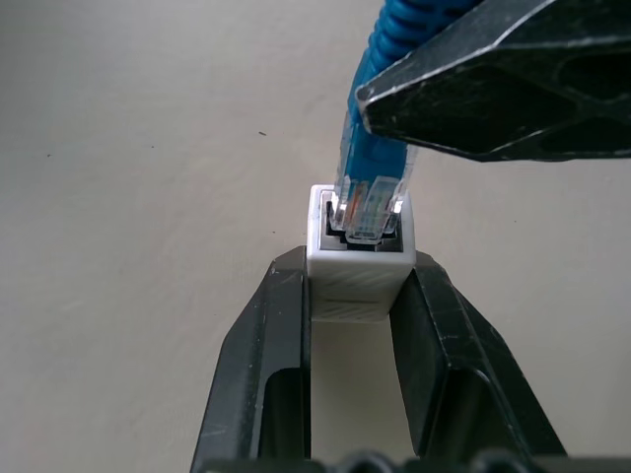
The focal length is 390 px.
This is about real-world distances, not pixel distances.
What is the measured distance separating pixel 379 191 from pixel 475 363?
0.105 ft

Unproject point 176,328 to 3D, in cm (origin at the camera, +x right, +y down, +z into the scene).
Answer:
(-3.6, 2.3, 10.0)

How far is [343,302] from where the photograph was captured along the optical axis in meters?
0.088

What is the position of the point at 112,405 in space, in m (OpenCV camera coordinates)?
(-0.049, 0.041, 0.093)

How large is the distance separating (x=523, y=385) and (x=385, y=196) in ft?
0.122

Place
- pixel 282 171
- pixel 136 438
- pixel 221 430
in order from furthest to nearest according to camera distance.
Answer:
pixel 282 171
pixel 136 438
pixel 221 430

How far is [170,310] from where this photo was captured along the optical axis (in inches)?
3.98

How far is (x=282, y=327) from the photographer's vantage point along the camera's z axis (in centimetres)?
6.5

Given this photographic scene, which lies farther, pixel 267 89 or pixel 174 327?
pixel 267 89

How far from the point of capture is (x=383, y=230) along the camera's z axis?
75 millimetres

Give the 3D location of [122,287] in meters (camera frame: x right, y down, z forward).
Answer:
(-0.050, 0.013, 0.101)

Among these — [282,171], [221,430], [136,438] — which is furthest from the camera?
[282,171]

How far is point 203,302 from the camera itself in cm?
10.3

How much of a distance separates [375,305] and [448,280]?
0.73 inches

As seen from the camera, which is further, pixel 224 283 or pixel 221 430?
pixel 224 283

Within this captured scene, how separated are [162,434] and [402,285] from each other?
2.66 inches

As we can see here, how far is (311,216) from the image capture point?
0.267 feet

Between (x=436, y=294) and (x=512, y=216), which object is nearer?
(x=436, y=294)

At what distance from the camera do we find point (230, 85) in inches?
5.00

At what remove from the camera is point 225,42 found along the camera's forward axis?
0.132 m

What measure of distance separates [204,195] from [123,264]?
0.029 metres

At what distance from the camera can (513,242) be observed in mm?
123
